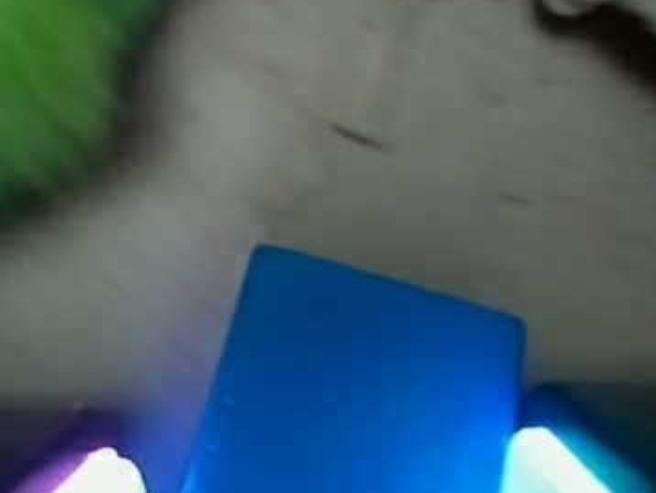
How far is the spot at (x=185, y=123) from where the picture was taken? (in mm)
87 mm
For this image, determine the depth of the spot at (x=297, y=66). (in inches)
4 in
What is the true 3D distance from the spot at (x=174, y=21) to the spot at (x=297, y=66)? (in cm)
2 cm
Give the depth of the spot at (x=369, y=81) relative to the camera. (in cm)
9 cm
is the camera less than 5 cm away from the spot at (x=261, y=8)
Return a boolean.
false
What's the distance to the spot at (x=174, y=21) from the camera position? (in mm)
88 mm
